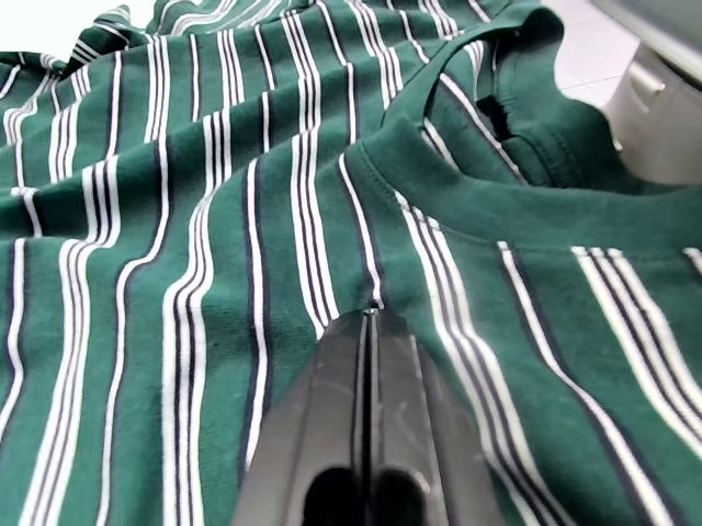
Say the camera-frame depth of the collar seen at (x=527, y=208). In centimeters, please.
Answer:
~9.6 centimeters.
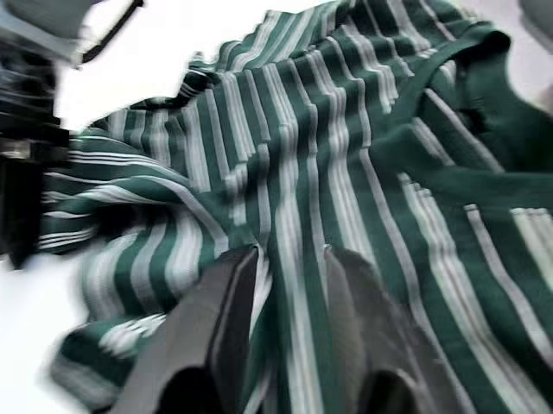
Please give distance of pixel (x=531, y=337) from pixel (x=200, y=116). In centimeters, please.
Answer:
~28.5 centimeters.
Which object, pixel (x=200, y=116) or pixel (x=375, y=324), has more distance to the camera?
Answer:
Pixel (x=200, y=116).
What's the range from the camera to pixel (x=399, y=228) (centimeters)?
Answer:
~15.4 centimeters.
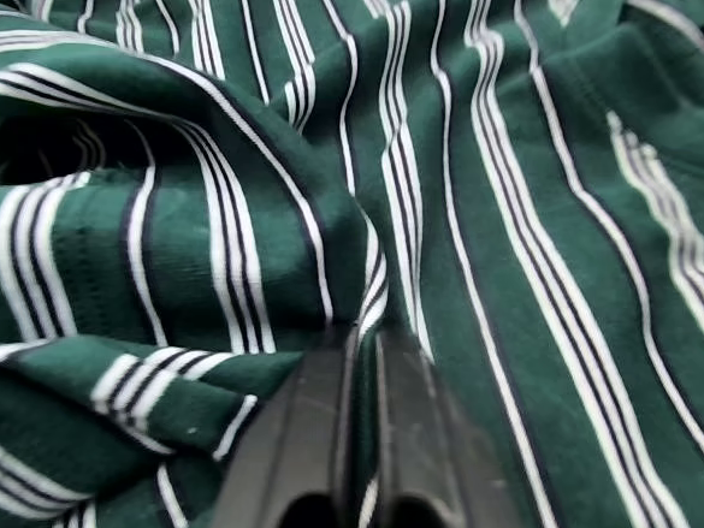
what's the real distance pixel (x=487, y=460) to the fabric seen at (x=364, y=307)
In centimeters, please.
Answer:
~4.2 centimeters.
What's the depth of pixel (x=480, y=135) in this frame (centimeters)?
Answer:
~11.2 centimeters.
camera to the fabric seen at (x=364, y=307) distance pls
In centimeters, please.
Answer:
~8.5 centimeters.
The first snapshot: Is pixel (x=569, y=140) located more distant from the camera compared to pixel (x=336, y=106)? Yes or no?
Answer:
No.
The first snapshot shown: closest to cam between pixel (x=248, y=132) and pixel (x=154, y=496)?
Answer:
Pixel (x=154, y=496).
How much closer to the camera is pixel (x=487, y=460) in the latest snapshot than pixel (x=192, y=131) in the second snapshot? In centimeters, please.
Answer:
19.5 centimeters.
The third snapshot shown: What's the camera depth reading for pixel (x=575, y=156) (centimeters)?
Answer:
~10.7 centimeters.
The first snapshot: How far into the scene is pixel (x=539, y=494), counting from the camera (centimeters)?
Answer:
~6.9 centimeters.
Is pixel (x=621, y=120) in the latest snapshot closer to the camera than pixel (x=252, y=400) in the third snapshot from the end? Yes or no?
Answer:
No.
